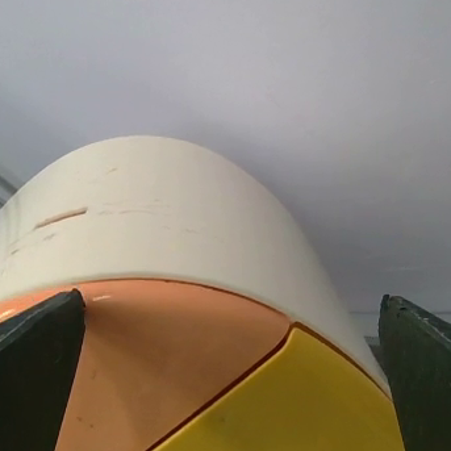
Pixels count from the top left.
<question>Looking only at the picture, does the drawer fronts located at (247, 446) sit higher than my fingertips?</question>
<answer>no</answer>
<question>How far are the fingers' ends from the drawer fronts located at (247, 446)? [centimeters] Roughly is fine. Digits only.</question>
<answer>6</answer>
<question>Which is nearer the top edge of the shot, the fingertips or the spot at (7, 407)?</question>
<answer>the fingertips</answer>
